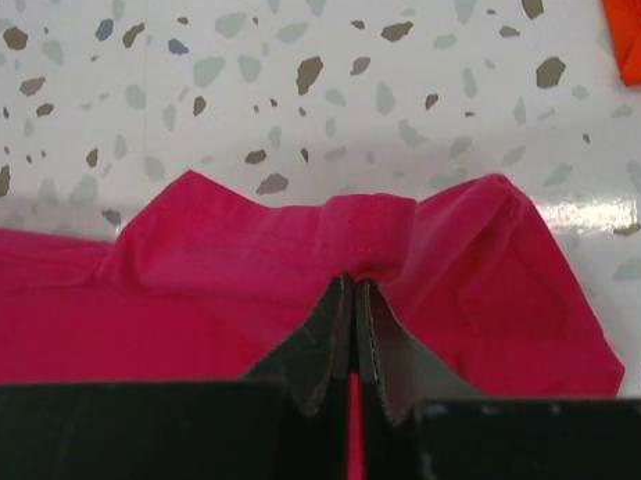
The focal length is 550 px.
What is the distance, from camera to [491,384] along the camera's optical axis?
11.09 inches

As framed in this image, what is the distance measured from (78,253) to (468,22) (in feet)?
0.915

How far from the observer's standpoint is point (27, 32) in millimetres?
389

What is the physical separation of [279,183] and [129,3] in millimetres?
164

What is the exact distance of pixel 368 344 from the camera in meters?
0.097

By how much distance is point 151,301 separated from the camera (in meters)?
0.346

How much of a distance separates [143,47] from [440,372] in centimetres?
34.4

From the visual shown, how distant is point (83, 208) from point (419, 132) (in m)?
0.225

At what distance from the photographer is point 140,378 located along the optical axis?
34.8cm

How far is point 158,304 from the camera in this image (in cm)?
34.5

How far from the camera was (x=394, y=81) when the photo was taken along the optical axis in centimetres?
31.8

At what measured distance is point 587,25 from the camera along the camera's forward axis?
289 millimetres

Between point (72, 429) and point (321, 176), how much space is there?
0.979 feet

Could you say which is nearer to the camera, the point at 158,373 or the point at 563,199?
the point at 563,199

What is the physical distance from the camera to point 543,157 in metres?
0.293

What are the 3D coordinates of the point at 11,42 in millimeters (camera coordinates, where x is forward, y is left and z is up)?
(392, 216, 139)

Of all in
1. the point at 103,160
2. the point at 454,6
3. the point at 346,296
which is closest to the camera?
the point at 346,296

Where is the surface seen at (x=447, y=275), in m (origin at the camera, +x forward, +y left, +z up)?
(0.285, -0.067, -0.019)

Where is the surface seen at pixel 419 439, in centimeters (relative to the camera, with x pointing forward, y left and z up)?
(3.5, -0.6, -1.3)

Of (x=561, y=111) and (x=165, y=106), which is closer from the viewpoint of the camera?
(x=561, y=111)

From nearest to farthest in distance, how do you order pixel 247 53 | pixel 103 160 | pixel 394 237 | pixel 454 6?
1. pixel 394 237
2. pixel 454 6
3. pixel 247 53
4. pixel 103 160

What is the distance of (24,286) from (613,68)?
385 mm

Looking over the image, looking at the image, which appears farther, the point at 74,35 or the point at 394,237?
the point at 74,35
